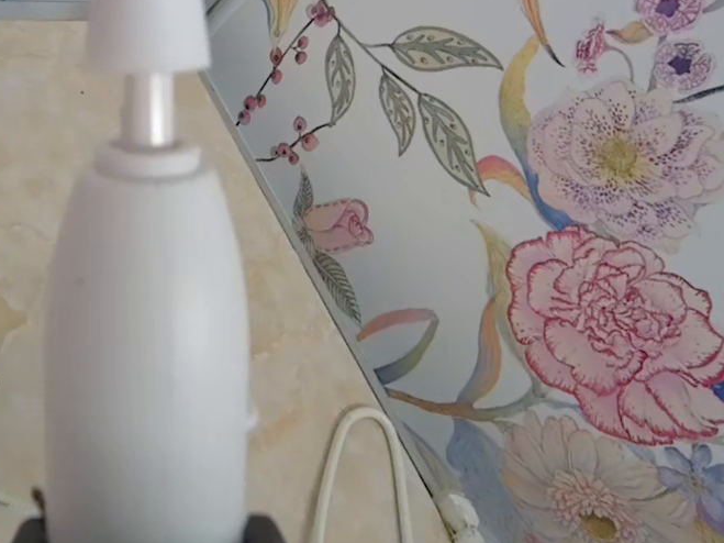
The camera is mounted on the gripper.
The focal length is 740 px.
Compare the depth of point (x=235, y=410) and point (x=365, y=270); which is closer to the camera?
point (x=235, y=410)
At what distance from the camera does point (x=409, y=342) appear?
70.8 centimetres
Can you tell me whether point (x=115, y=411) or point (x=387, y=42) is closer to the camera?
point (x=115, y=411)
